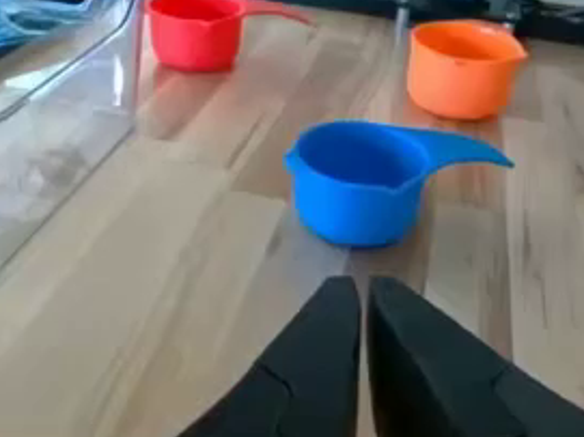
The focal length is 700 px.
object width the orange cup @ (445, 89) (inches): 3.0
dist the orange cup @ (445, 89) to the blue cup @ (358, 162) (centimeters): 12.8
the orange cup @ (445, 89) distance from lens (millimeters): 513
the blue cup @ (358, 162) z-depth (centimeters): 42.3
